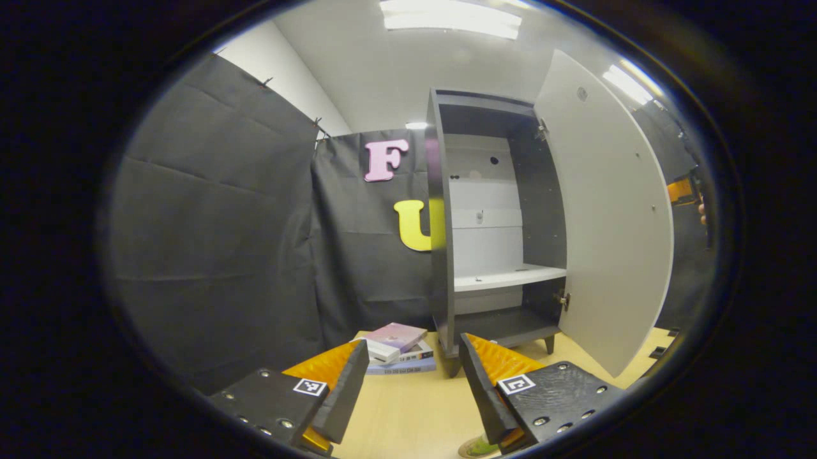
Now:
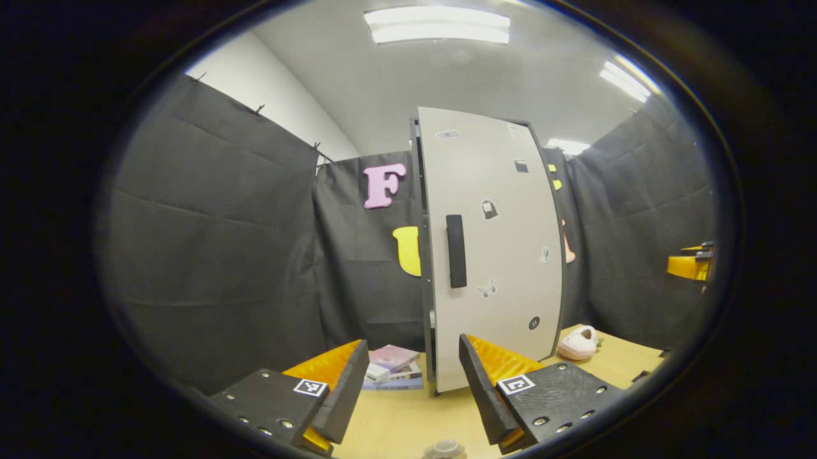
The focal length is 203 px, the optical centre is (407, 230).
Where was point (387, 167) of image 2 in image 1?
[390, 143]
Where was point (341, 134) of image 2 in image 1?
[337, 113]
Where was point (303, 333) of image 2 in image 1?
[297, 312]
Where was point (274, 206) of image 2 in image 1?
[273, 175]
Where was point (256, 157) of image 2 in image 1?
[259, 123]
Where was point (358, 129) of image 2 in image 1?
[355, 110]
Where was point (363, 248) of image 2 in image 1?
[363, 221]
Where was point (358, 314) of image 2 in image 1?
[356, 291]
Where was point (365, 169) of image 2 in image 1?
[367, 144]
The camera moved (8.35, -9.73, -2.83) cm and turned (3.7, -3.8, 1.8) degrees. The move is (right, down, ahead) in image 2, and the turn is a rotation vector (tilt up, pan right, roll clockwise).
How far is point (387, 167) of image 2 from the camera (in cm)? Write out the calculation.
In image 1: (390, 143)
Lens distortion: too large to triangulate
Estimated depth ≈ 134.8 cm
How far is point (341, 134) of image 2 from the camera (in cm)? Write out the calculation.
In image 1: (337, 113)
Lens distortion: too large to triangulate
Estimated depth ≈ 259.1 cm
